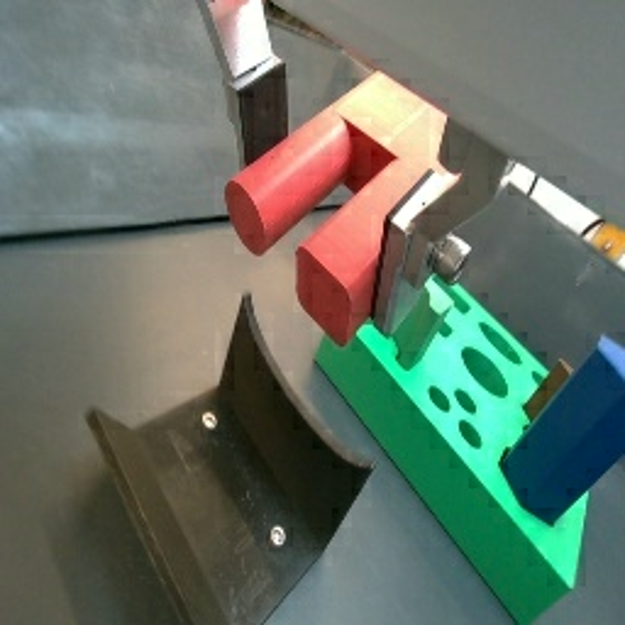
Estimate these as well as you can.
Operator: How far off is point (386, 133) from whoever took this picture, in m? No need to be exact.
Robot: The depth is 0.15 m.
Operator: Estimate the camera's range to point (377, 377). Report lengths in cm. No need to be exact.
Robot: 33 cm or so.
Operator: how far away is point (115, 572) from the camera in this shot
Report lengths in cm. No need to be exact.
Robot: 20 cm from the camera.
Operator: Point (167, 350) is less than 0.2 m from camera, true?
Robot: no
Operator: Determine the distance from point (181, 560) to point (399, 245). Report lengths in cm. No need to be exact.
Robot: ~17 cm
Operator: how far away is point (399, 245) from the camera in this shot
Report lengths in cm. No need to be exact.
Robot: Point (399, 245) sits about 11 cm away.
